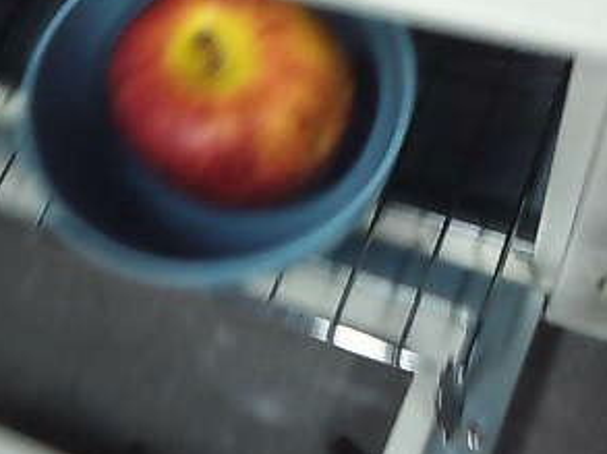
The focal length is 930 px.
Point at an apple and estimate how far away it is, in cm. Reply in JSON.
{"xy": [230, 83], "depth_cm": 26.8}
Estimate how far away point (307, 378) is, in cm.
37.5
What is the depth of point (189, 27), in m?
0.27
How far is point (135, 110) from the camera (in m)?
0.28
